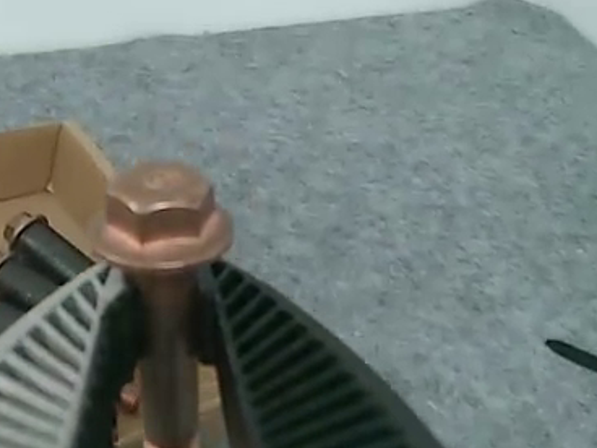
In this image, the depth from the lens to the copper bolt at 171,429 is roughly 13.9 centimetres.
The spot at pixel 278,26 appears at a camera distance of 67.8 centimetres.
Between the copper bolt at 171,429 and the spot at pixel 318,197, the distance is 36.2 centimetres.
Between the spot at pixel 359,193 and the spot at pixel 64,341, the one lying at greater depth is the spot at pixel 359,193.
